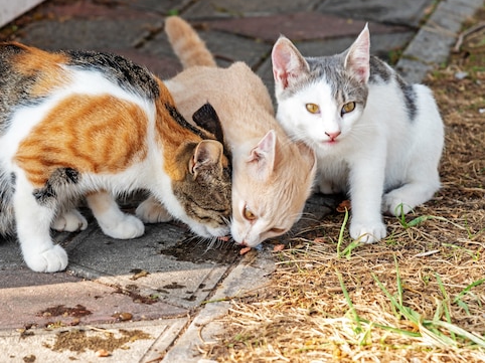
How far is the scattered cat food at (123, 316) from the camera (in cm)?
317.2
